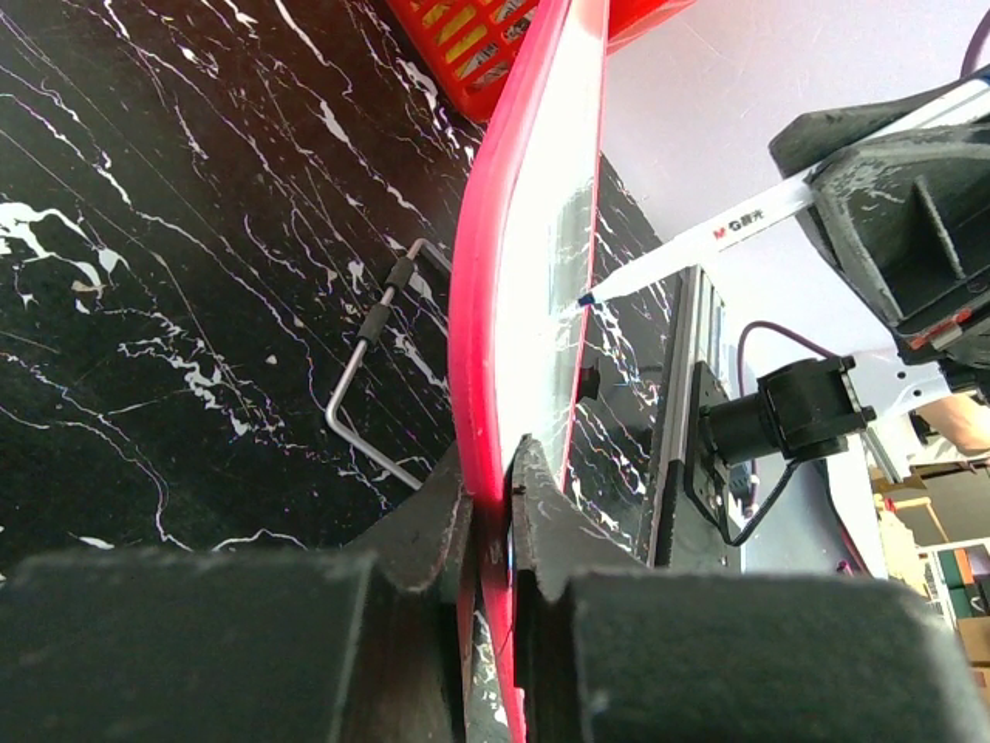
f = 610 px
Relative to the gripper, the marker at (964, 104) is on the right.
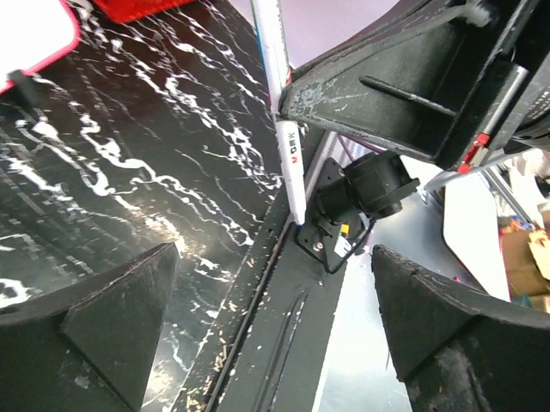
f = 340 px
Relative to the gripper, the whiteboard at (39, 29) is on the left.
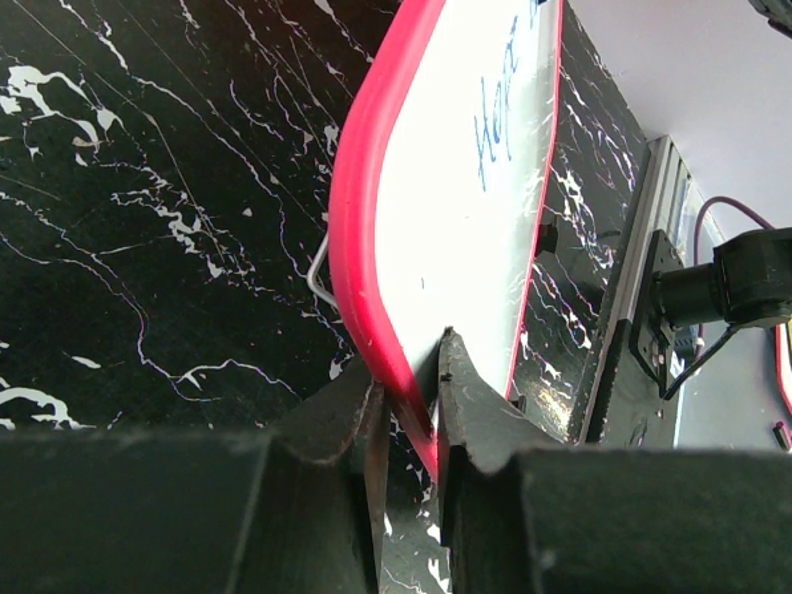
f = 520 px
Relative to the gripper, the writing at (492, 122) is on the right.
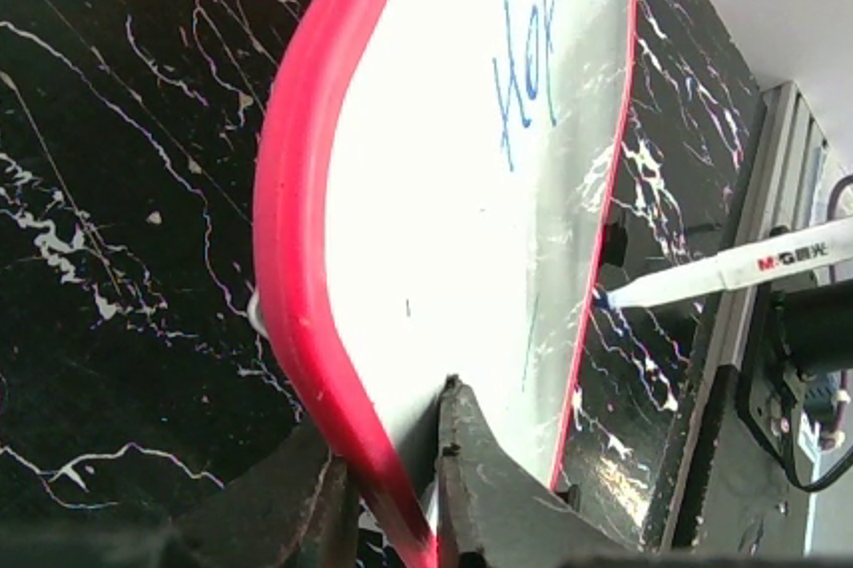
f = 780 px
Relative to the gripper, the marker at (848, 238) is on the right.
